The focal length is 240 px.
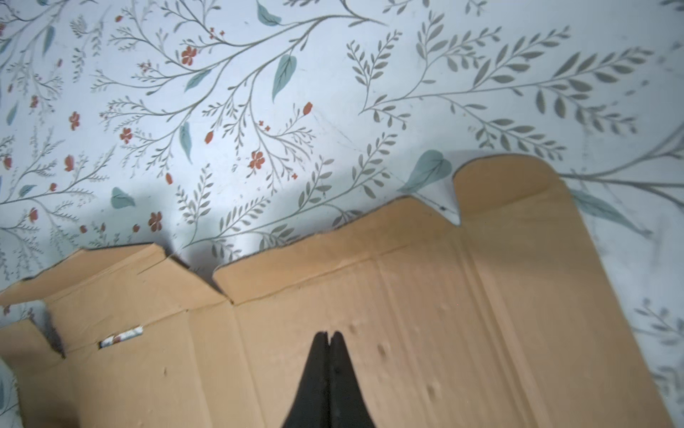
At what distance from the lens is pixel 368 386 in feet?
0.494

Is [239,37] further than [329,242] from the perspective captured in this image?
Yes

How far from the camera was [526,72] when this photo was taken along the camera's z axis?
13.0 cm

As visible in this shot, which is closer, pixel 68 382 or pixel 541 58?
pixel 541 58

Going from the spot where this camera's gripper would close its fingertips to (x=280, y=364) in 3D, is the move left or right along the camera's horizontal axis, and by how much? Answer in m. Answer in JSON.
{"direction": "left", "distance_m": 0.033}

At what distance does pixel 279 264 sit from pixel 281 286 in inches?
0.86

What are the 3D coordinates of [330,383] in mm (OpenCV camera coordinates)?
(0, 47, 69)

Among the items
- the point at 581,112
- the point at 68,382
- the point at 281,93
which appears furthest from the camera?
the point at 68,382

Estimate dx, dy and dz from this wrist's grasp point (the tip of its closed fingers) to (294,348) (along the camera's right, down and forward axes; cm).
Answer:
(-2.3, 4.0, 7.1)

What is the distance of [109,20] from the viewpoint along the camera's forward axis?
225mm

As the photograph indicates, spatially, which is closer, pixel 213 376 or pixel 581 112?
pixel 581 112

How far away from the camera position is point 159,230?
8.01 inches

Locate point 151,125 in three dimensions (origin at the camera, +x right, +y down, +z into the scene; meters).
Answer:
(-0.154, -0.068, 0.208)

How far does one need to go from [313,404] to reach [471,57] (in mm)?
172

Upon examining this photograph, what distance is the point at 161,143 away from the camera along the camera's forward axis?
204 millimetres

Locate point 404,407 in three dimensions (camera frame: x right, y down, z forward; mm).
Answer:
(46, 112, 145)

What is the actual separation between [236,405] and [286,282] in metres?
0.098

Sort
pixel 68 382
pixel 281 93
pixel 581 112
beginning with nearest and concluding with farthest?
pixel 581 112
pixel 281 93
pixel 68 382

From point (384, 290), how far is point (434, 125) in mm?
99

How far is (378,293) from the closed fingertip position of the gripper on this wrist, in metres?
0.065

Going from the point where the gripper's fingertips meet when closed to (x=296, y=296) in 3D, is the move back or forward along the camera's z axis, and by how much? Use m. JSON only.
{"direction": "forward", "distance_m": 0.071}

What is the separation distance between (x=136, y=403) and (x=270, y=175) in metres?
0.218

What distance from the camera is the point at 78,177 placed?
23.5 centimetres

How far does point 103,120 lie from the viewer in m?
0.226

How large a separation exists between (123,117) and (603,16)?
34.1 cm

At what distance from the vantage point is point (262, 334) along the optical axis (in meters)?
0.172

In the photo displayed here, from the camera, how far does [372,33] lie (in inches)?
6.09
